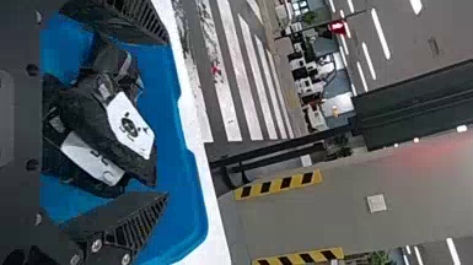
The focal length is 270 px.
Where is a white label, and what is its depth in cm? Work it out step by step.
Pixel: (133, 131)
Edge pixels: (110, 102), (149, 154)
Apparent size = sqrt((149 - 110)^2 + (154 - 102)^2) = 65 px
True size: about 6.7 cm
Depth = focal length * true size / apparent size = 270 * 6.7 / 65 = 27.8 cm
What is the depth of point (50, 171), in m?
0.246
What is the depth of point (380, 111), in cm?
148.9
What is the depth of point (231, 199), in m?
2.360
